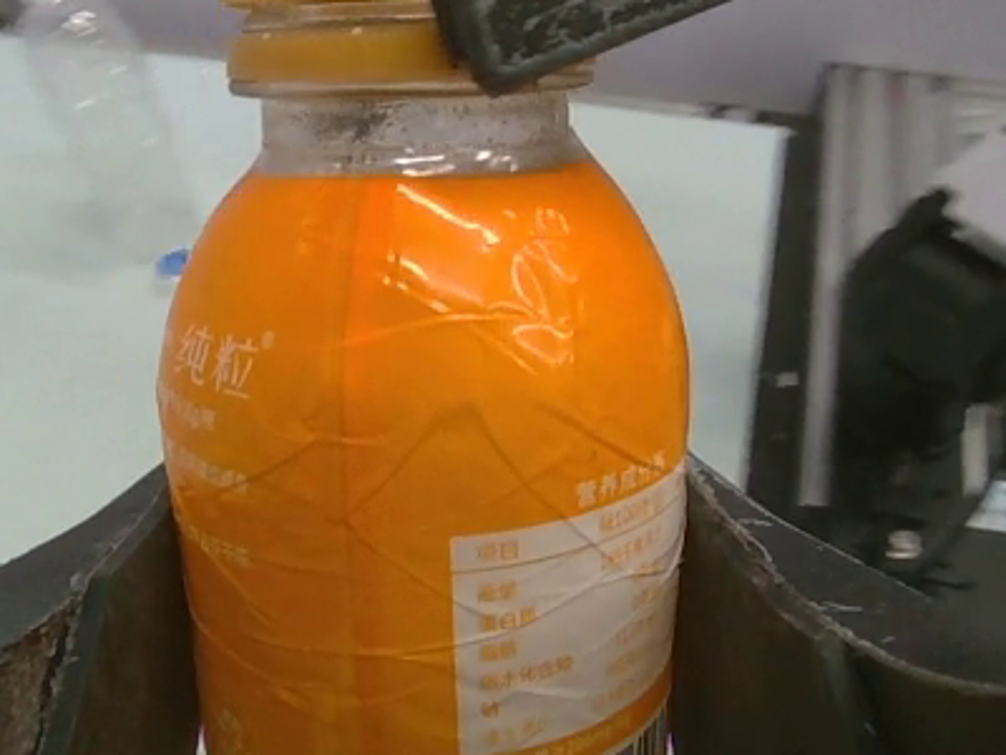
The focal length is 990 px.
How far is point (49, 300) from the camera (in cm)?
64.5
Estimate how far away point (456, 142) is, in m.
0.095
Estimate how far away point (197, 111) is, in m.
0.757
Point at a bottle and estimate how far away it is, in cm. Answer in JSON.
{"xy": [423, 381], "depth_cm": 9.0}
